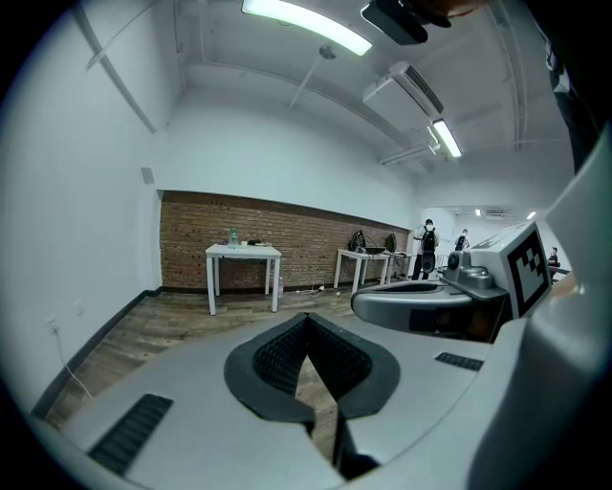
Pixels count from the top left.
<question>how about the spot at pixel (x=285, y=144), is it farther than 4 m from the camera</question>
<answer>no</answer>
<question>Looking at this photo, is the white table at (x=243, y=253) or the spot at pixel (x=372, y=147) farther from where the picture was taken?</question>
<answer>the spot at pixel (x=372, y=147)</answer>
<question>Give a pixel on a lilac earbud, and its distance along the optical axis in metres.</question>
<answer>can't see any lilac earbud</answer>
